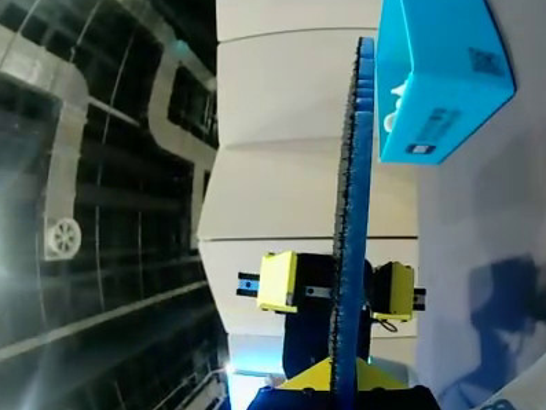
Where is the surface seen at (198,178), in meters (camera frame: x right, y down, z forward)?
(-1.881, -0.703, 7.127)

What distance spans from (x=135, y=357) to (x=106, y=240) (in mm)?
2503

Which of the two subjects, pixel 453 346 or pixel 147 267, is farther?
pixel 147 267

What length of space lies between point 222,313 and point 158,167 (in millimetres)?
4967

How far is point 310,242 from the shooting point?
159.7 centimetres

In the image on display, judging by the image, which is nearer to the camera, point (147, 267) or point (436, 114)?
point (436, 114)

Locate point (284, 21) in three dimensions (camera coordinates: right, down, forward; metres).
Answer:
(-0.010, -1.285, 1.738)

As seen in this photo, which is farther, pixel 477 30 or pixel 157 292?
pixel 157 292

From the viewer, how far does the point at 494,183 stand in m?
0.327

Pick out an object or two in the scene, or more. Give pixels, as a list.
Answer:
- insole [354,190]

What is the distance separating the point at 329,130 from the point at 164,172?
5.201 meters

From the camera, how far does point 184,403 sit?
6.011 m

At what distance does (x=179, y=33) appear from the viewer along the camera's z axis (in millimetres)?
5938

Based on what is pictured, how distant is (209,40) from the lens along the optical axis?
6046 millimetres

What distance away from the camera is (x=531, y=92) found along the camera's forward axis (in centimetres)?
21.6

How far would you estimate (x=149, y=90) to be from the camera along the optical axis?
5595mm

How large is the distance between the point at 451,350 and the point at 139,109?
643.1 cm

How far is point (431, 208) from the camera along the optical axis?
0.653 m
